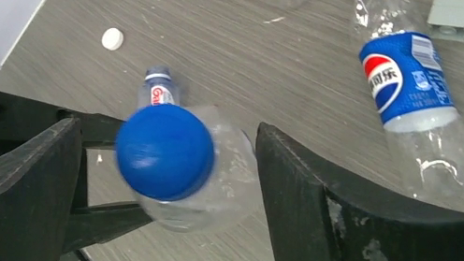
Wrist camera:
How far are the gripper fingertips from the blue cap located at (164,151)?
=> ~2.6 cm.
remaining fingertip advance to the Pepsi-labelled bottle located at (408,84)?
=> ~13.0 cm.
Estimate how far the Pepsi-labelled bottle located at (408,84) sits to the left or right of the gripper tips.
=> Right: 19.6 cm.
